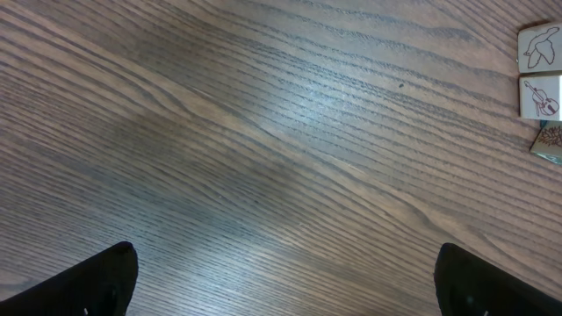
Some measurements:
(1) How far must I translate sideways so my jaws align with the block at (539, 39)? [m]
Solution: Right: 0.17 meters.
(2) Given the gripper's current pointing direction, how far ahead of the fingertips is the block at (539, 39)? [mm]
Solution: Roughly 132 millimeters.
